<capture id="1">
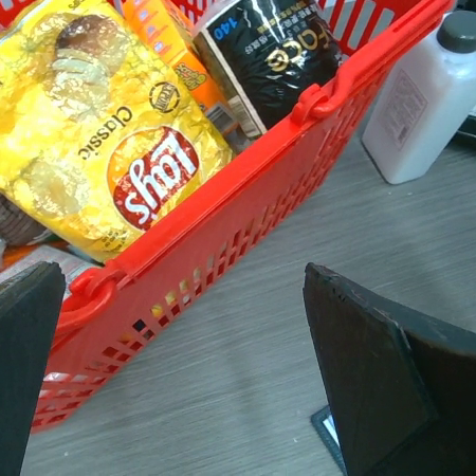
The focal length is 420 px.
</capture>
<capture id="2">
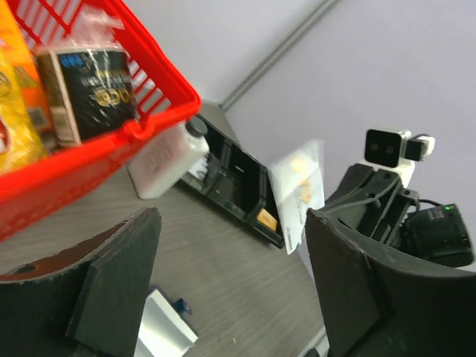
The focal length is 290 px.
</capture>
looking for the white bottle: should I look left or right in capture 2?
left
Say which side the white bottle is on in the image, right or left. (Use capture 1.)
right
